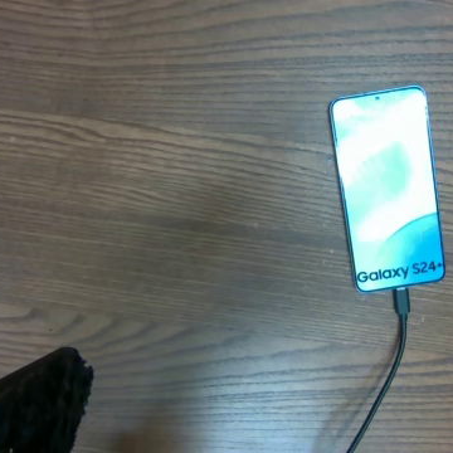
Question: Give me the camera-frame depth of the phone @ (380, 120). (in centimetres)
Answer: ~31.9 cm

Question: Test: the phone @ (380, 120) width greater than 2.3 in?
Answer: yes

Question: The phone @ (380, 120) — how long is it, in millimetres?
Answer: ~157 mm

